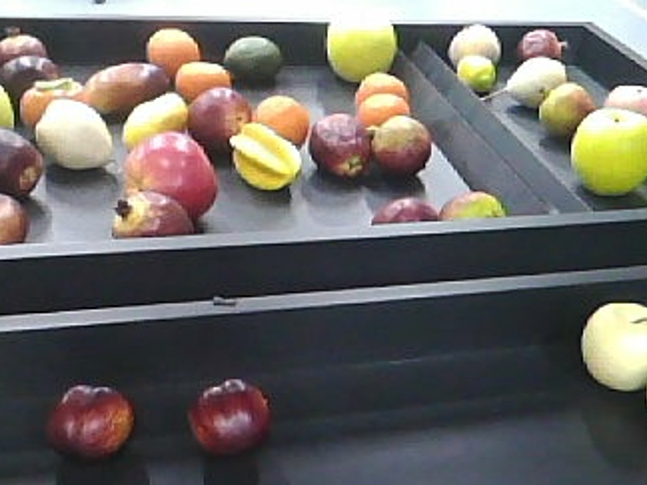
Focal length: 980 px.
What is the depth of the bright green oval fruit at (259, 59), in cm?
141.9
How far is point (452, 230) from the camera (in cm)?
99.3
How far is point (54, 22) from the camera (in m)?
1.43
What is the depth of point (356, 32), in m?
1.47
